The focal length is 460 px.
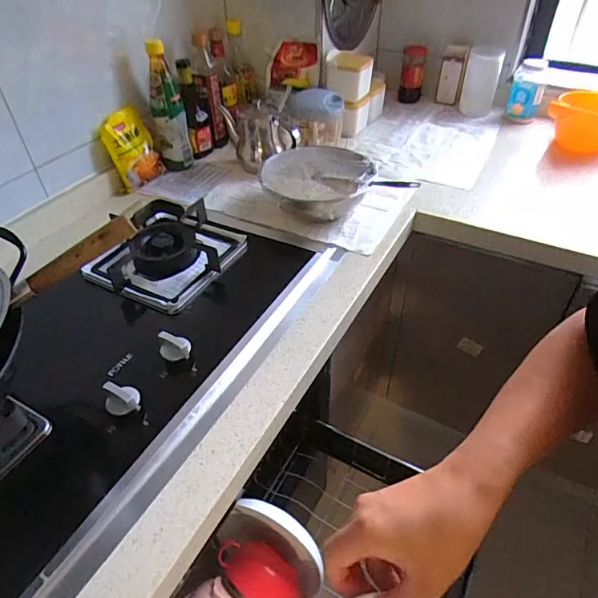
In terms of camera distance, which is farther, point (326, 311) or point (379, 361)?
point (379, 361)

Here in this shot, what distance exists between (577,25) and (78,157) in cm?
137.6

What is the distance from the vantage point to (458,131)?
1.137 meters

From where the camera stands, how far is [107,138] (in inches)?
35.51

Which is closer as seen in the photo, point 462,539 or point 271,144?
point 462,539

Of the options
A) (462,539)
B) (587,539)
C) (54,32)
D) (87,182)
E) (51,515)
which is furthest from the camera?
(587,539)

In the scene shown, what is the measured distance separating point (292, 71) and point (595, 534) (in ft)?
4.535

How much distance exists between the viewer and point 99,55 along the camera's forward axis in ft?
2.855

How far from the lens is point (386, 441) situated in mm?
1409

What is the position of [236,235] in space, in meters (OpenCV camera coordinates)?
(-0.110, -0.113, 0.824)

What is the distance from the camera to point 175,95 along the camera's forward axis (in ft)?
3.104

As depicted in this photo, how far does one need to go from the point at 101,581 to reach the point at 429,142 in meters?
1.035

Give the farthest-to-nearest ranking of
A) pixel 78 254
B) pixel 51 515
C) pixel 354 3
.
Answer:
pixel 354 3 → pixel 51 515 → pixel 78 254

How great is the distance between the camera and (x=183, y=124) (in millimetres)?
984

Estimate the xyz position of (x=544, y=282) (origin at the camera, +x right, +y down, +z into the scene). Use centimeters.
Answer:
(55.8, -3.7, 105.4)

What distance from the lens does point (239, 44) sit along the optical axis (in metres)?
1.091

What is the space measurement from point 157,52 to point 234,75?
214 millimetres

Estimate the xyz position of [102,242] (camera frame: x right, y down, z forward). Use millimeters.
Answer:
(-204, -59, 482)

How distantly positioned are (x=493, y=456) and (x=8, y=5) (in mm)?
890

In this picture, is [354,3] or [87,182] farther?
[354,3]

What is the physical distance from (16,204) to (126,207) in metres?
0.198

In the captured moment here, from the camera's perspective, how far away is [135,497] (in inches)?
19.79

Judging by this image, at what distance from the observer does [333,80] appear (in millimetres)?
1040
